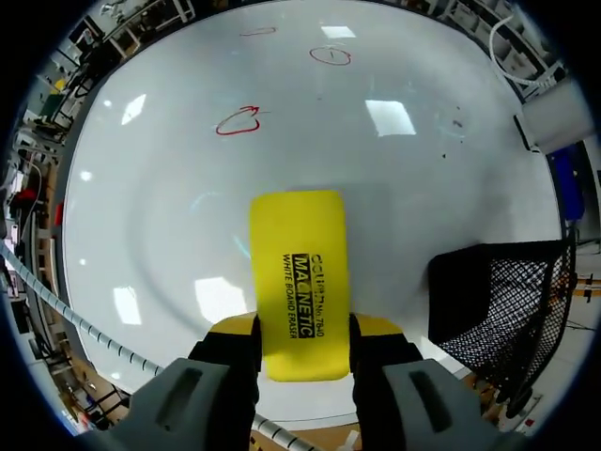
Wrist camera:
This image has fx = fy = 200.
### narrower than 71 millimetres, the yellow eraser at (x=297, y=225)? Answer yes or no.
yes

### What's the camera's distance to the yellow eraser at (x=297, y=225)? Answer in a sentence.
The picture puts the yellow eraser at (x=297, y=225) at a depth of 90 millimetres.

